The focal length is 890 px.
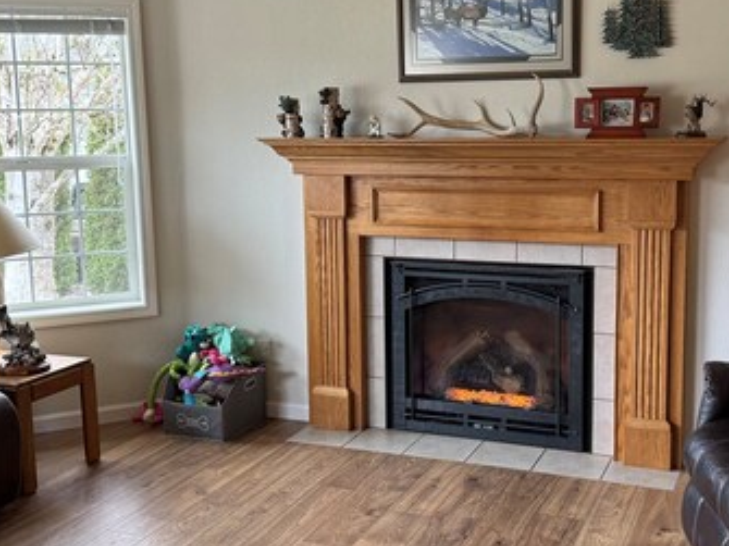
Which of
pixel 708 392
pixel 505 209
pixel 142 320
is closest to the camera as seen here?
pixel 708 392

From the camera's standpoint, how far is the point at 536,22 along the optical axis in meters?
3.69

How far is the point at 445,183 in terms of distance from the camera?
3920 millimetres

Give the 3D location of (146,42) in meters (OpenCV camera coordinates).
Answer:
(-1.05, -1.12, 4.41)

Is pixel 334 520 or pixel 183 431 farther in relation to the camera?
pixel 183 431

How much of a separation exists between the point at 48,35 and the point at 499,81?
7.05ft

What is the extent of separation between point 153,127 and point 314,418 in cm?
164

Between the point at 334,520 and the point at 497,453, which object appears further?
the point at 497,453

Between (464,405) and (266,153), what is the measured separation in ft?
5.02

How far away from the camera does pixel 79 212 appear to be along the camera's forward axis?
4.47 m

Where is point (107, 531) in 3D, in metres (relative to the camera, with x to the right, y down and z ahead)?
(-0.91, 0.93, 3.31)

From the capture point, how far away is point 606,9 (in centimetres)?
357

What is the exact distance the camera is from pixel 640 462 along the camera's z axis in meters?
3.69

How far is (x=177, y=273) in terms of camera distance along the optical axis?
4618 mm

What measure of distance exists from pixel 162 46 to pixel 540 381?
2435mm

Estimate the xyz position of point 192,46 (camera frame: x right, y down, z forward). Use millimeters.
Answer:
(-830, -1105, 4400)

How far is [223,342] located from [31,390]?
1.01 meters

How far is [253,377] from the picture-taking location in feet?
14.3

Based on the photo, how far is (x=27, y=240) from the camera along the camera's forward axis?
378cm

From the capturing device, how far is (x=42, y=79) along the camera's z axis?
4.34m

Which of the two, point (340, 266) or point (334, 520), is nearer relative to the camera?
point (334, 520)

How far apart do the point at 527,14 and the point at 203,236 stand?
1941 mm

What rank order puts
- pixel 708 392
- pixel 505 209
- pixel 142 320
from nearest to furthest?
pixel 708 392 < pixel 505 209 < pixel 142 320
